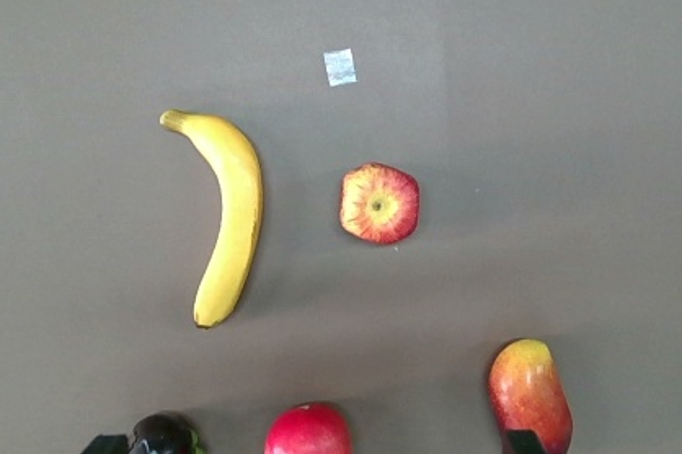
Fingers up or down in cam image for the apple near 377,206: up
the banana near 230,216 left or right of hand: left
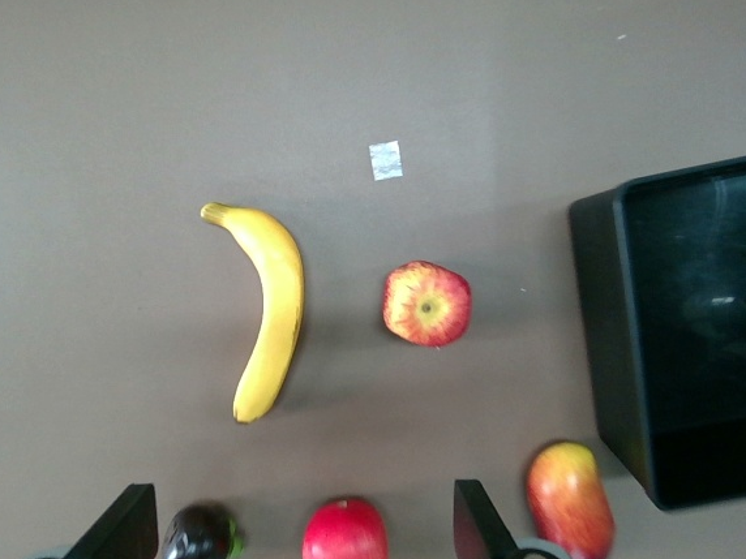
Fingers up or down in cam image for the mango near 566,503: down
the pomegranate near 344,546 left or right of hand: right
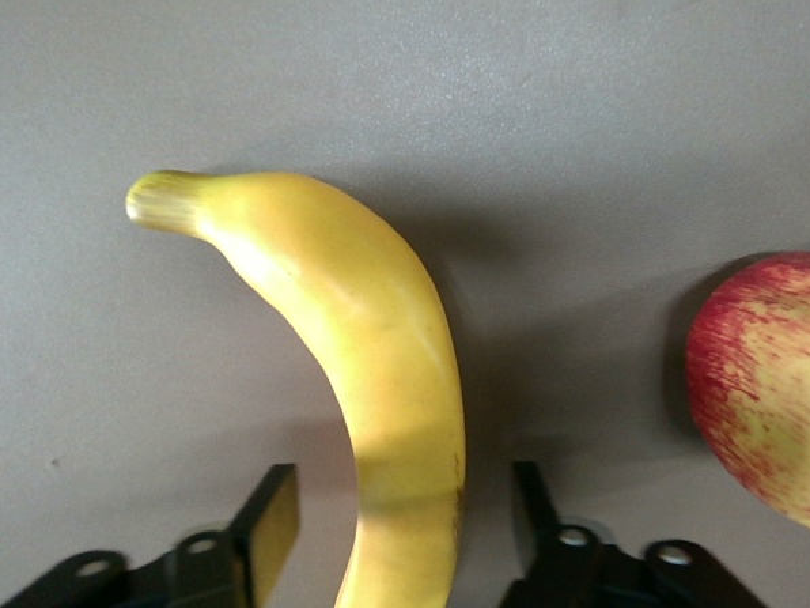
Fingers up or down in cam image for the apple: up
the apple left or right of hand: right
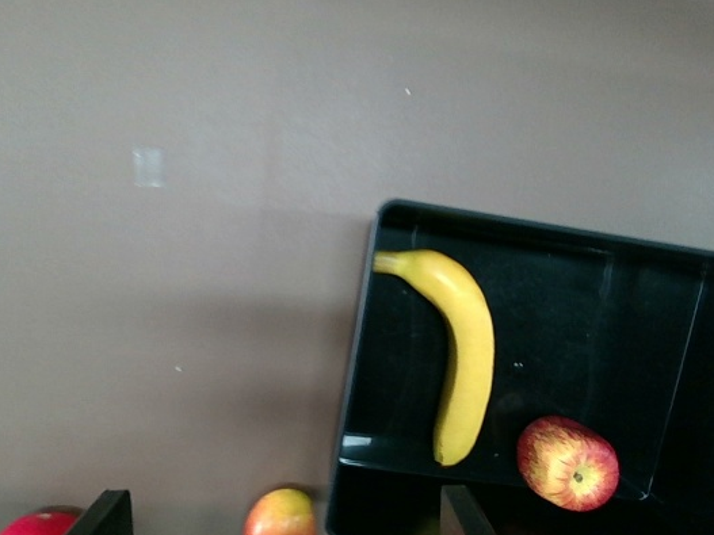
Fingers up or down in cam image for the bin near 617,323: up
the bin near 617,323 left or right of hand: right
